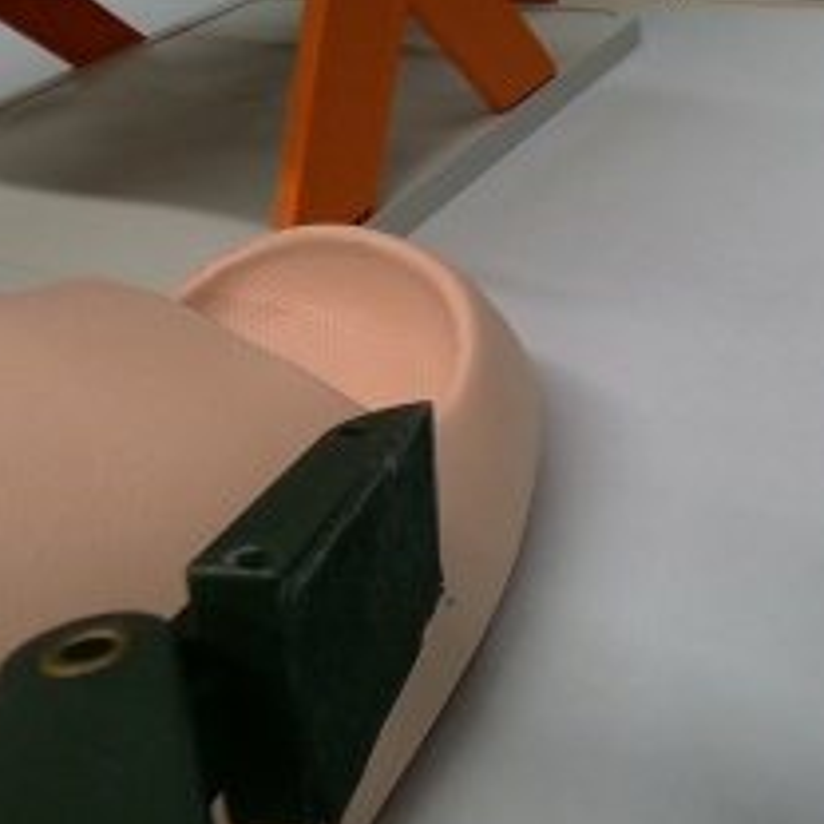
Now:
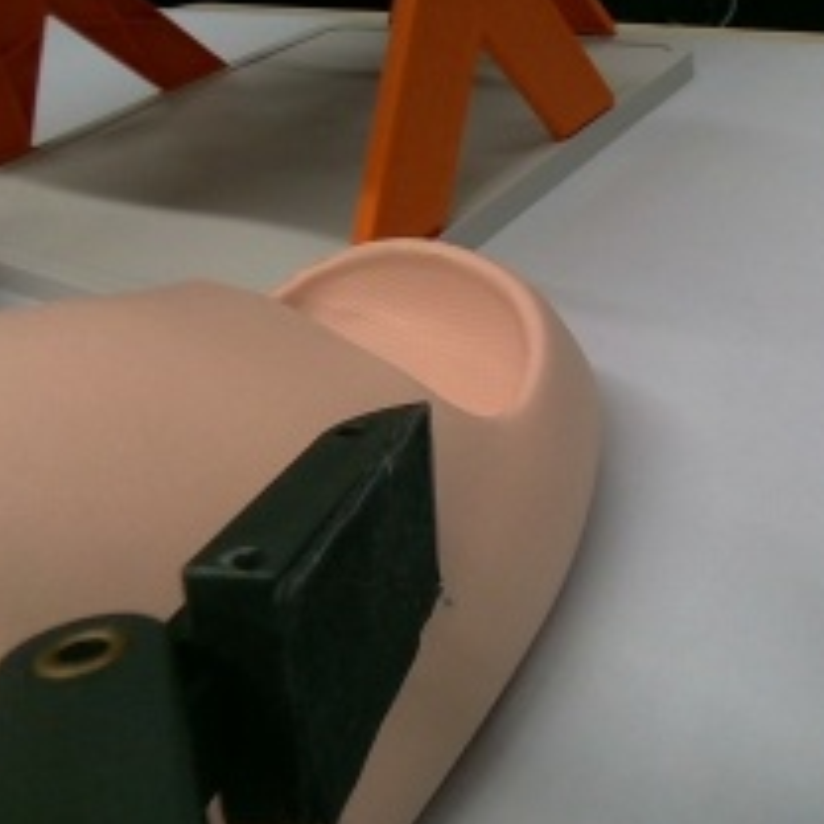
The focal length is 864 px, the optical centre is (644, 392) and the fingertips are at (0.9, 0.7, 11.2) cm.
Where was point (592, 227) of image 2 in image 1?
[533, 205]
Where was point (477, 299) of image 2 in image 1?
[403, 288]
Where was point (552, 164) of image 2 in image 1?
[491, 139]
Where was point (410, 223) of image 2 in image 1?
[335, 207]
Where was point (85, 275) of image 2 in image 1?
out of view
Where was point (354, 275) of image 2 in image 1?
[270, 266]
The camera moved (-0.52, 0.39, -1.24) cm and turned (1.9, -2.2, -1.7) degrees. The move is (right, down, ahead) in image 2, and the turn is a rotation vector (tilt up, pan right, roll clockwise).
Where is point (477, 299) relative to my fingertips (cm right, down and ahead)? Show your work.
Match in image 1: (403, 288)
Lens distortion: small
Corrected for the turn = (403, 288) rotated by (-1.9, 2.2, 1.7) degrees = (442, 311)
Parallax in x = 442 - 477 = -35 px
Pixels from centre = 442 - 644 = -202 px
Depth = (focal length × move right - pixels from centre × move ahead) / parallax = (864 × (-0.52) - (-202) × (-1.24)) / (-35) = (-449.28 - 250.48) / (-35) = -699.76 / (-35) = 20.0 cm
Right of the camera = (x - centre x) × depth / focal length = (477 - 644) × 20.0 / 864 = -3.9 cm
Down from the camera = (y - centre y) × depth / focal length = (299 - 392) × 20.0 / 864 = -2.2 cm
From the fingertips = (right, down, depth) - fingertips = (-3.9, -2.2, 20.0) - (0.9, 0.7, 11.2) = (-4.8, -2.9, 8.8) cm
Would the fingertips close on that exact spot? no
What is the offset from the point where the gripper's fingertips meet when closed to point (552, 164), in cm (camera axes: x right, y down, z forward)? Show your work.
Match in image 1: (491, 139)
Lens distortion: small
Corrected for the turn = (491, 139) rotated by (-1.9, 2.2, 1.7) degrees = (533, 167)
Parallax in x = 533 - 552 = -19 px
Pixels from centre = 533 - 644 = -111 px
Depth = (focal length × move right - pixels from centre × move ahead) / parallax = (864 × (-0.52) - (-111) × (-1.24)) / (-19) = (-449.28 - 137.64) / (-19) = -586.92 / (-19) = 30.9 cm
Right of the camera = (x - centre x) × depth / focal length = (552 - 644) × 30.9 / 864 = -3.3 cm
Down from the camera = (y - centre y) × depth / focal length = (164 - 392) × 30.9 / 864 = -8.2 cm
From the fingertips = (right, down, depth) - fingertips = (-3.3, -8.2, 30.9) - (0.9, 0.7, 11.2) = (-4.2, -8.9, 19.7) cm
Would the fingertips close on that exact spot? no
